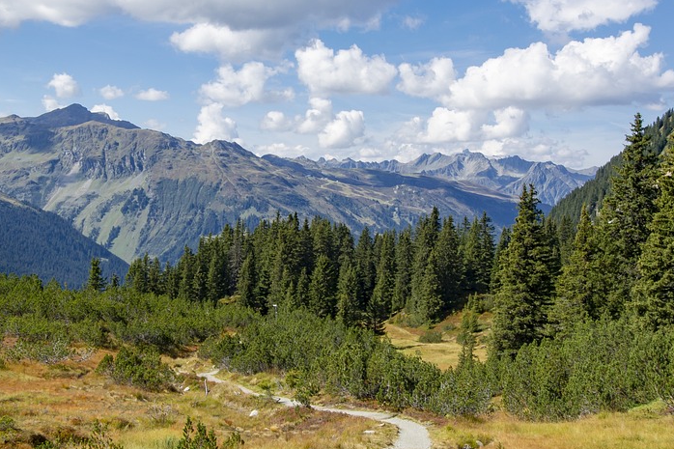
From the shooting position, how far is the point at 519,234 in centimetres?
5073

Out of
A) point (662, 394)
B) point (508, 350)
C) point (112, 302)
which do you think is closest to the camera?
point (662, 394)

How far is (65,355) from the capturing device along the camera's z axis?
52.3 metres

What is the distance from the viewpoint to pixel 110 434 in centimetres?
2567

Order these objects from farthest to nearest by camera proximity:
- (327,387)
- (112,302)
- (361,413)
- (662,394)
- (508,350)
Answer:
(112,302) > (508,350) > (327,387) > (361,413) > (662,394)

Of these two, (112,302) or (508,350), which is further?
(112,302)

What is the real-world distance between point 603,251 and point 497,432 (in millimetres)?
25672

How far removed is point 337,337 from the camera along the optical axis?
59.2 meters

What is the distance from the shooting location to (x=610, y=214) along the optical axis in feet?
156

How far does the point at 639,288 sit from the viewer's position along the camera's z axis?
1502 inches

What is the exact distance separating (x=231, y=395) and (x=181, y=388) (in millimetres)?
7095

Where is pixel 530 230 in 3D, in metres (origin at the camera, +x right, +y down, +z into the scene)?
(16.79, 0.41, 50.32)

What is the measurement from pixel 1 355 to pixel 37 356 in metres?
3.61

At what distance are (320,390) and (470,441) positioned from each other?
19.8 m

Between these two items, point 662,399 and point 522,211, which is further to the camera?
point 522,211

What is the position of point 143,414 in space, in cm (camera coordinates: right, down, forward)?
(-1159, 1124, 3115)

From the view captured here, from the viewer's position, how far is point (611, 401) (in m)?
29.3

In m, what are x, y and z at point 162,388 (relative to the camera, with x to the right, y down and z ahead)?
(-15.13, 14.04, 45.17)

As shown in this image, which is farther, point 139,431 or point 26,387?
point 26,387

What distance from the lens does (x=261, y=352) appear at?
54.5 meters

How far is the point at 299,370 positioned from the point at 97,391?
1593cm

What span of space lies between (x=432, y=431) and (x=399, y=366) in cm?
952

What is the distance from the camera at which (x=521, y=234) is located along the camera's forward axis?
50.6 m
